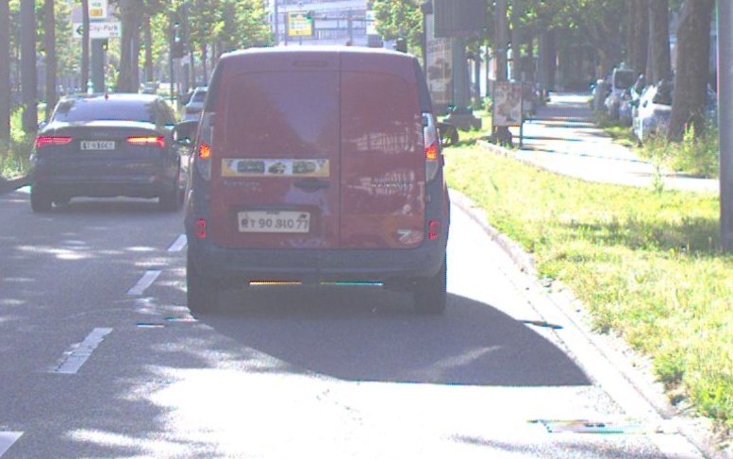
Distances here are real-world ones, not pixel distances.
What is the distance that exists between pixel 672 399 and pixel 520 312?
5.77 m

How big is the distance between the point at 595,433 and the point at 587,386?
209cm

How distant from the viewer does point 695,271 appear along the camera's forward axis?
2369cm

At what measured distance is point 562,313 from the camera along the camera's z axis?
2216cm

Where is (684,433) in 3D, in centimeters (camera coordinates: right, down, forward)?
(146, 93, 1491)

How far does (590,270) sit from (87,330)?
547 cm

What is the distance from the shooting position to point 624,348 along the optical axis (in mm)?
19441

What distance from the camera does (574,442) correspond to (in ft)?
47.9

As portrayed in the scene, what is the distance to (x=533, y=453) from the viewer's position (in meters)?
14.0

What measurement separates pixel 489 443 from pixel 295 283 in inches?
261

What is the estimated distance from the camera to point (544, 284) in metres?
24.8

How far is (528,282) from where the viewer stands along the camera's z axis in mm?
25098

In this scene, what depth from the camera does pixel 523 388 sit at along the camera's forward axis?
17.0 m

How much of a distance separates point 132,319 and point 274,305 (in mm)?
1546

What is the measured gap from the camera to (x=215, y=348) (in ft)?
62.6

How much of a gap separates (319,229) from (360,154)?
21.5 inches

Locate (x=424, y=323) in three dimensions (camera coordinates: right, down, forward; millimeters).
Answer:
(374, 600, 20795)

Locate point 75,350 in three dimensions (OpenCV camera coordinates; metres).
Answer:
(-1.69, 0.70, 18.78)
